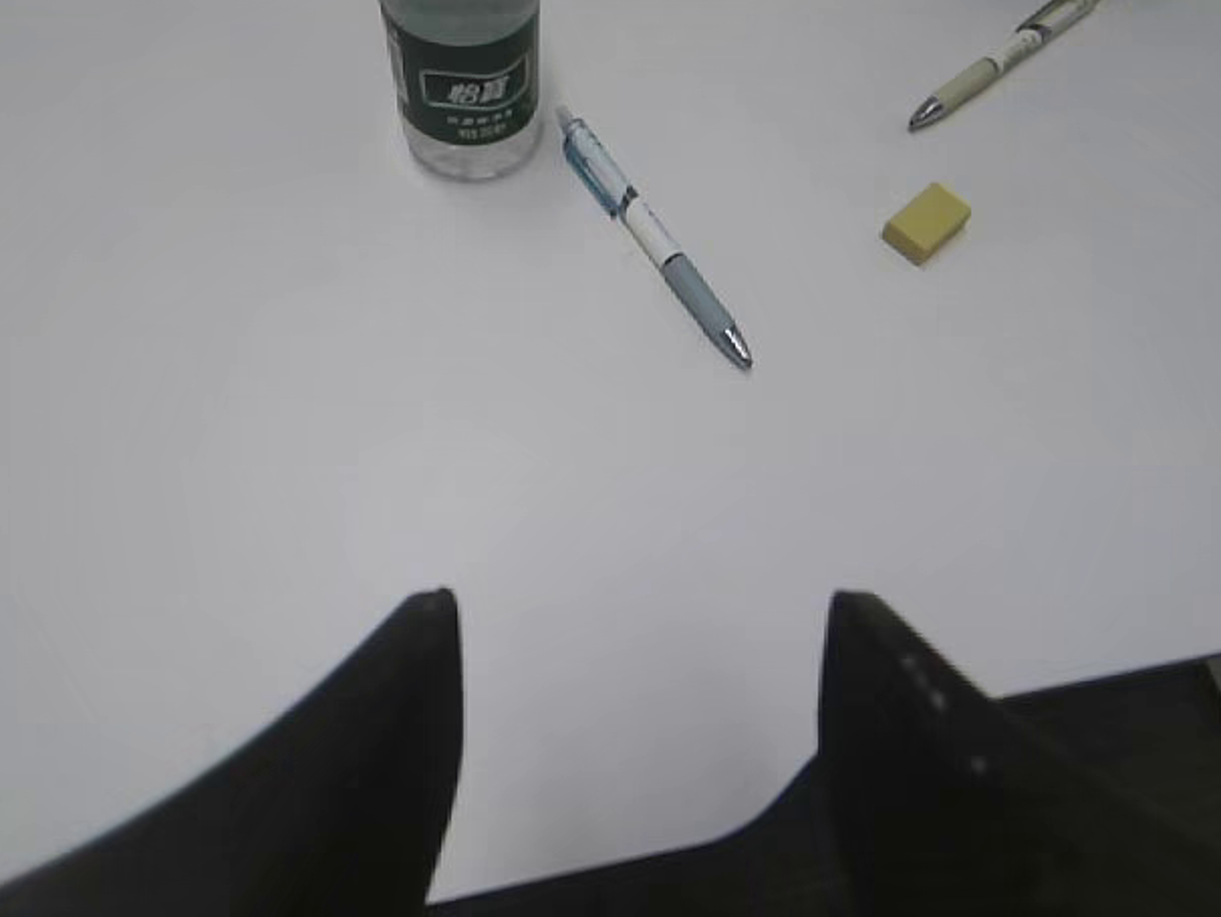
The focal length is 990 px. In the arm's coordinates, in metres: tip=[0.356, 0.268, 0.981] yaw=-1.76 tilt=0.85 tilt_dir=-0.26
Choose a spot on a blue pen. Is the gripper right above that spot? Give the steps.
Blue pen: pixel (694, 297)
Spot straight below the gripper: (574, 830)
Gap right in the picture ≈ 0.042 m
Gap up in the picture ≈ 0.194 m
Picture right, in the arm's axes = (cos(yaw), sin(yaw)) = (cos(-1.76), sin(-1.76)) = (-0.188, -0.982)
Picture up, in the arm's axes = (-sin(yaw), cos(yaw)) = (0.982, -0.188)
Move = gap right × picture right + gap up × picture up = 0.042 × (-0.188, -0.982) + 0.194 × (0.982, -0.188) = (0.183, -0.078) m
New position = tip + move = (0.356, 0.268) + (0.183, -0.078) = (0.539, 0.190) m
Length of the move = √(0.183² + (-0.078)²) = 0.199 m
Lined up (within 0.02 m)? 0.199 ≥ 0.02, so no
